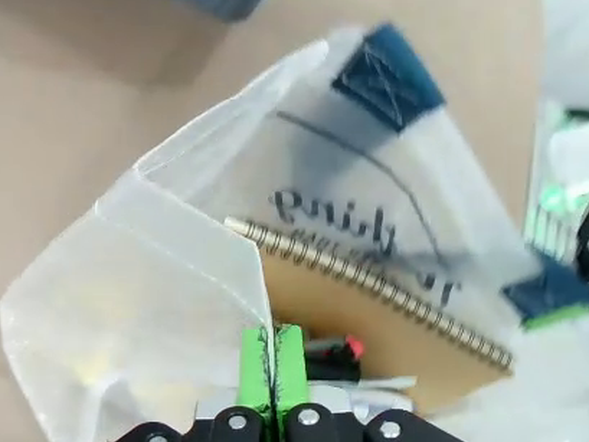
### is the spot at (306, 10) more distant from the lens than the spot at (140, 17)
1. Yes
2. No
1

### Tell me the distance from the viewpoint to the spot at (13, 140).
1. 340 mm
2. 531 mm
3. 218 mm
1

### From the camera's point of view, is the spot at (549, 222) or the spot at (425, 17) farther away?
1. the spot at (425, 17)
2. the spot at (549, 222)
2

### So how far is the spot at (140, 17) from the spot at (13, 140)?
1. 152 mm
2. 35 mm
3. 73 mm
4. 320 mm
1

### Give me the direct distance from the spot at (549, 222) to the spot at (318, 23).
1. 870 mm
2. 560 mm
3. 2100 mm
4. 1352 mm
2

